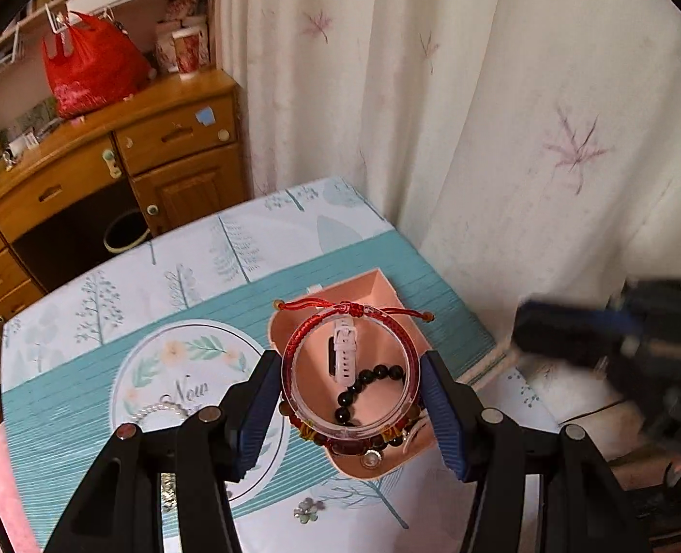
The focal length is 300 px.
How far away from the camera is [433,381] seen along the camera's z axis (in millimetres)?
98

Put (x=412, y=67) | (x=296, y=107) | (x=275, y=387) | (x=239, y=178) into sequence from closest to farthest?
1. (x=275, y=387)
2. (x=412, y=67)
3. (x=296, y=107)
4. (x=239, y=178)

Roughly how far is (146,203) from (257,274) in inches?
25.24

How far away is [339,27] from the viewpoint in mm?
341

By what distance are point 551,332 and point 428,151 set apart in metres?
0.329

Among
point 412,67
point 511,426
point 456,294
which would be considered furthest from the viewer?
point 456,294

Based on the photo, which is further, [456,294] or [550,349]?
[456,294]

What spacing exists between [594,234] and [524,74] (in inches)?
5.40

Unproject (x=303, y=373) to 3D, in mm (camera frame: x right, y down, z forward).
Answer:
(-37, 94, 279)

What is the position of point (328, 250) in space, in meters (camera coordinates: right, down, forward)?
(-0.015, -0.033, 0.387)

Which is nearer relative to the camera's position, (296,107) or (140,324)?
(140,324)

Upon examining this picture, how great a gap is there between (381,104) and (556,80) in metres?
0.231

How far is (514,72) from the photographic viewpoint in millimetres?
162

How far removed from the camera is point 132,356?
0.270 metres

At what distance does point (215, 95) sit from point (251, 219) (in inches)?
19.07

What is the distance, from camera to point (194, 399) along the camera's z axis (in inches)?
10.02

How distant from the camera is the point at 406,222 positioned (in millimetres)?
443

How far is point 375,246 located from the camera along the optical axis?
39.8 centimetres

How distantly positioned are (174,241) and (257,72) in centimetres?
42.2

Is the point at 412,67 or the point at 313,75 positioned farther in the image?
the point at 313,75

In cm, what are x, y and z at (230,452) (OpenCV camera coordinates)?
(-2.9, 4.5, 6.4)

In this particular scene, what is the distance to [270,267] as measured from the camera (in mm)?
361

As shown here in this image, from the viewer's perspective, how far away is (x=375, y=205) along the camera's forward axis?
1.479 ft
